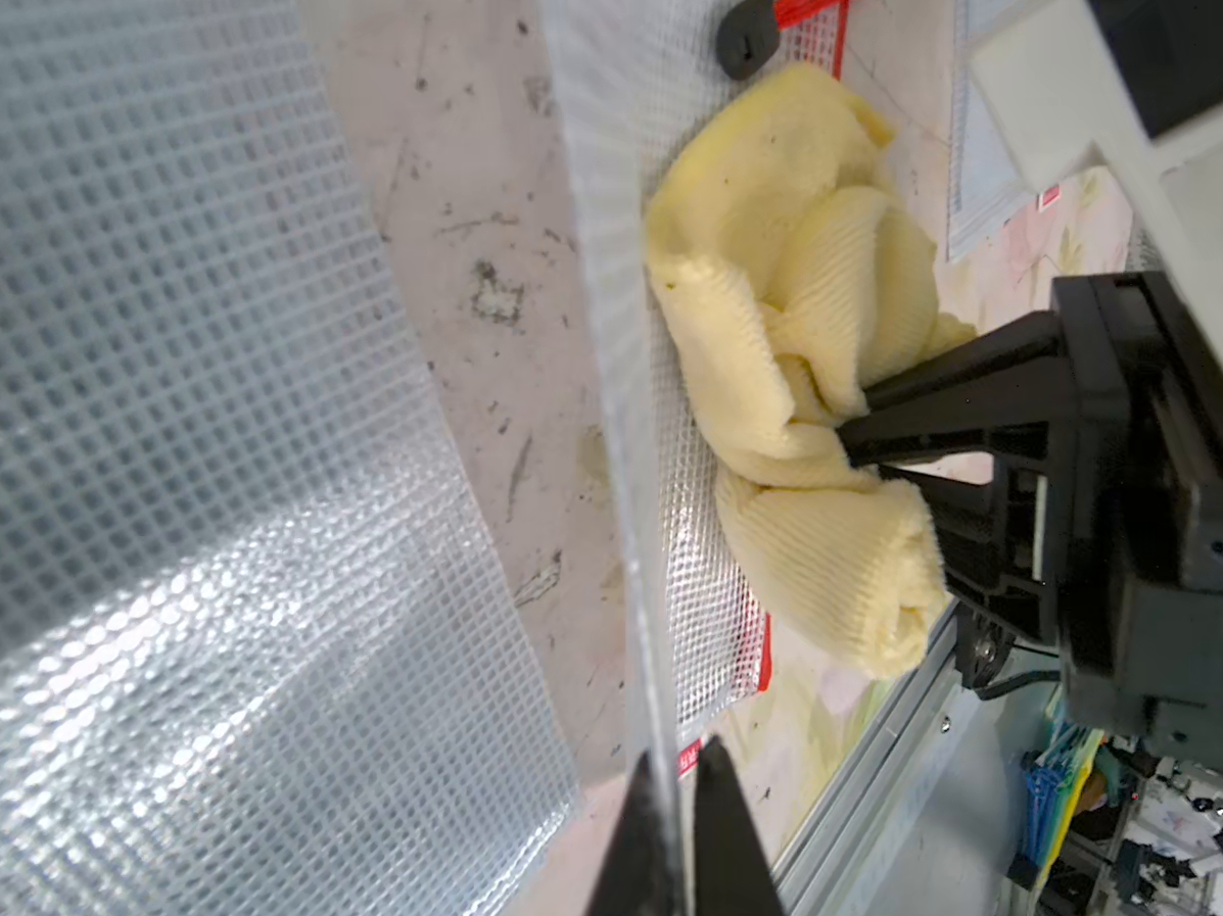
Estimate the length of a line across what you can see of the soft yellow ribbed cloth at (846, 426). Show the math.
Physical size ≈ 13.3 cm
Opposite edges: (749, 90), (915, 665)
Size in pixels = √((915 - 749)² + (665 - 90)²) = 598 px
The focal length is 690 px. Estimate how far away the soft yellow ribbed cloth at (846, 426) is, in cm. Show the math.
Depth = focal length · physical size / size in pixels = 690 · 13.3 / 598 = 15.3 cm
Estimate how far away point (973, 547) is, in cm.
18.1
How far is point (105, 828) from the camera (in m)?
0.103
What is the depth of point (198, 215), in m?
0.094
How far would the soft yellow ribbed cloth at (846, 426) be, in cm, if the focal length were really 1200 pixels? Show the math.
Depth = focal length · physical size / size in pixels = 1200 · 13.3 / 598 = 26.7 cm
